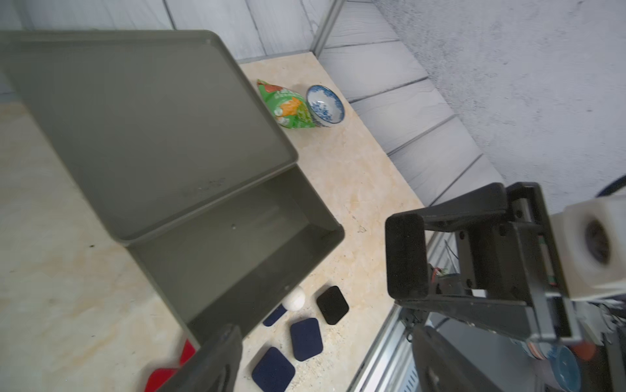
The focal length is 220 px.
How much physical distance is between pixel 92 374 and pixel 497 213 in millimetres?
468

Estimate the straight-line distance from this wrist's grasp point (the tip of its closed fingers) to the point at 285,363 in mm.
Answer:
350

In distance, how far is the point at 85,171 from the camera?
0.18 meters

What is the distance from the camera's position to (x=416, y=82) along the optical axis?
0.66m

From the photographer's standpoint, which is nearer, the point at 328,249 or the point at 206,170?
the point at 206,170

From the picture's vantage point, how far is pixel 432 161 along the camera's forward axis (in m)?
0.73

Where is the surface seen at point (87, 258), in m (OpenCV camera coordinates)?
(-0.330, 0.067, 0.308)

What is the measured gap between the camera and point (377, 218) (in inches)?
24.34

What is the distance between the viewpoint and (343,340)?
453mm

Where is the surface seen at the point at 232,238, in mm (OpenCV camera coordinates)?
(-107, 36, 267)

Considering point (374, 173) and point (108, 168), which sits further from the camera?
point (374, 173)

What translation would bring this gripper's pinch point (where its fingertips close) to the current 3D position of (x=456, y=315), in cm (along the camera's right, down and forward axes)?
(9.1, 1.7, 5.1)

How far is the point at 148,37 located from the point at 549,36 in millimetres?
762

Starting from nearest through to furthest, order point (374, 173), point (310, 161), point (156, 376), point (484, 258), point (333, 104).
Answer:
point (484, 258) < point (156, 376) < point (310, 161) < point (333, 104) < point (374, 173)

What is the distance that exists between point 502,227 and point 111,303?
1.514ft

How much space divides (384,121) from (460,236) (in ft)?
2.09

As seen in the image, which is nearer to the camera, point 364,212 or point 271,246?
point 271,246

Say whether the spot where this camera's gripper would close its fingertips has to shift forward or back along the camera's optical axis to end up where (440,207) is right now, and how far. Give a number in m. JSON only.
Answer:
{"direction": "forward", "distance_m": 0.062}

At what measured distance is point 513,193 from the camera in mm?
157

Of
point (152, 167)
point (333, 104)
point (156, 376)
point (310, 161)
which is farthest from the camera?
point (333, 104)

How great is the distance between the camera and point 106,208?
0.17m

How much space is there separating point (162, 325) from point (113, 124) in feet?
0.88

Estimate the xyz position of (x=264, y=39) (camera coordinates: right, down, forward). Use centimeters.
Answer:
(-15.4, -43.2, 60.2)

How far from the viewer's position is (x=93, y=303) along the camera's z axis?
0.30 m

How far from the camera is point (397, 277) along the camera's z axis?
0.465 ft

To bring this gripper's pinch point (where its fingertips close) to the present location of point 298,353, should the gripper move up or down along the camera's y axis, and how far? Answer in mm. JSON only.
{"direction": "down", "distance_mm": 192}

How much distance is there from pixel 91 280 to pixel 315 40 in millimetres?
815
